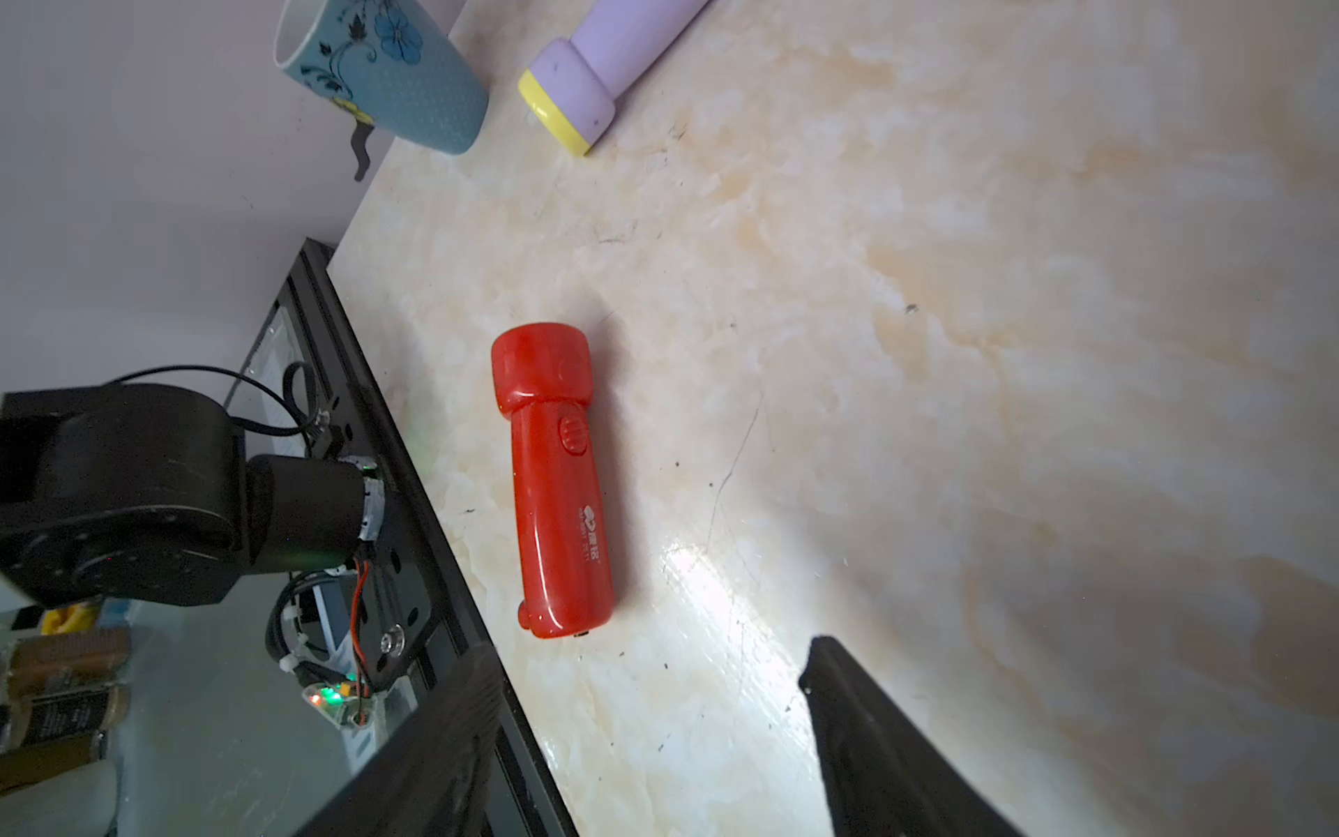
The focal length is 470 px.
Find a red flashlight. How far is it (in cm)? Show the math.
Location: (541, 353)
Opposite edges: (514, 483), (596, 475)
Apparent size = √((596 - 514)² + (483 - 475)²) = 82 px
Physical size ≈ 3.5 cm
Depth = focal length × physical size / apparent size = 470 × 3.5 / 82 = 20.1 cm
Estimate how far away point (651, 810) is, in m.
0.182
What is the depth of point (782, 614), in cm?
17.1
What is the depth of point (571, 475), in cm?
20.2
